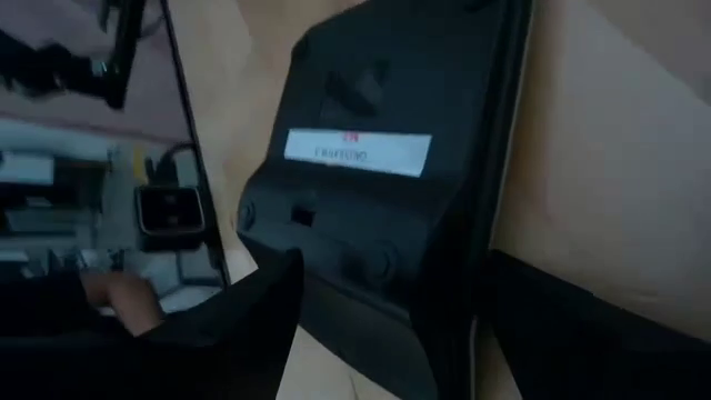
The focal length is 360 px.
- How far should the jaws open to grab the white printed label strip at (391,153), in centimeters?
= 1.2
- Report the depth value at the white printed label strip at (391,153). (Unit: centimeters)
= 10.7
